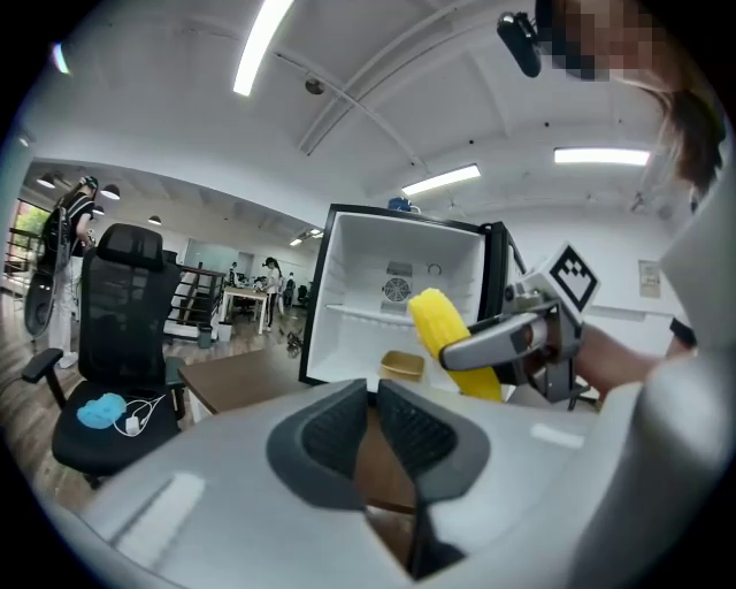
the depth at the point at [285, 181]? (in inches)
97.2 in
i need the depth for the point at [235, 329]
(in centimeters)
260.5 cm
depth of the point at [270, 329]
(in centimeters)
308.2 cm
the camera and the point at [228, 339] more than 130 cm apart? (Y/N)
Y
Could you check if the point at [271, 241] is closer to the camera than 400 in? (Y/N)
Y
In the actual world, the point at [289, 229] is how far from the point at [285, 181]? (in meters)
2.477 m
